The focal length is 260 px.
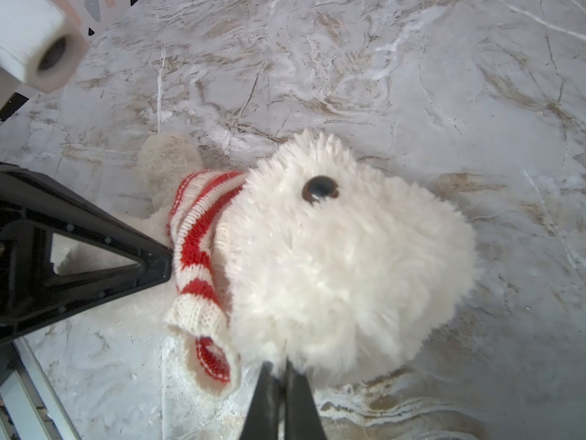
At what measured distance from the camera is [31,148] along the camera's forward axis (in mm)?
366

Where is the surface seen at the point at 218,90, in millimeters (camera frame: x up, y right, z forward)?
(166, -103, 348)

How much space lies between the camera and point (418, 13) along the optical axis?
1.129ft

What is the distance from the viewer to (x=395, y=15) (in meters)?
0.350

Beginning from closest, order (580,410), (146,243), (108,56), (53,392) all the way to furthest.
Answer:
(146,243)
(580,410)
(53,392)
(108,56)

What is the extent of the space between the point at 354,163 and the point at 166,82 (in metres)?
0.371

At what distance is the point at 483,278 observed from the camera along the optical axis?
22.4 cm

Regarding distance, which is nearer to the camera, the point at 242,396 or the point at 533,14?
the point at 242,396

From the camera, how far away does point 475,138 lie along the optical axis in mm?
270

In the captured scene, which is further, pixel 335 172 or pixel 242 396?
pixel 242 396

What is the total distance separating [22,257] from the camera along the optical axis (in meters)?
0.107

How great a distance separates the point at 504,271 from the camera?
0.224 m

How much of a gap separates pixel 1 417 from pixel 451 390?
408 mm

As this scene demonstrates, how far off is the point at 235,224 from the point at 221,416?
0.596 feet

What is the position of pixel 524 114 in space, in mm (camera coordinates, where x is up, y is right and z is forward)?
(100, 233, 272)

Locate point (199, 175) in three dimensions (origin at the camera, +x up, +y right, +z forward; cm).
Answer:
(2.8, -6.3, 17.1)

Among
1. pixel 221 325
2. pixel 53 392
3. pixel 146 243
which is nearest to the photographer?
pixel 221 325

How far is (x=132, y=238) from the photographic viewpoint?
136mm

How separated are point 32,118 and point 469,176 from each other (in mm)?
606

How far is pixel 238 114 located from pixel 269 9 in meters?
0.192

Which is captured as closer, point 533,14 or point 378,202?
point 378,202

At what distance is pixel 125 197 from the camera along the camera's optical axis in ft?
1.008

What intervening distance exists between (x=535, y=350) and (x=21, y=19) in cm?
34.3
